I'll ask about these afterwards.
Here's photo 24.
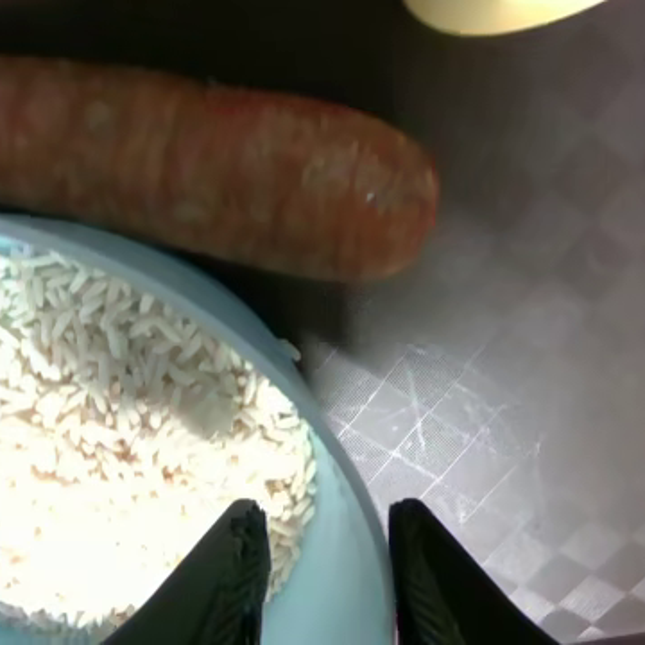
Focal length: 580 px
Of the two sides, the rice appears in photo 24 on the left.
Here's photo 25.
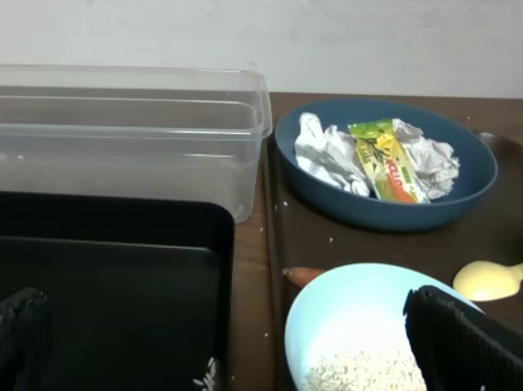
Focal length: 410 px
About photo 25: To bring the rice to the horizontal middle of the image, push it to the left.
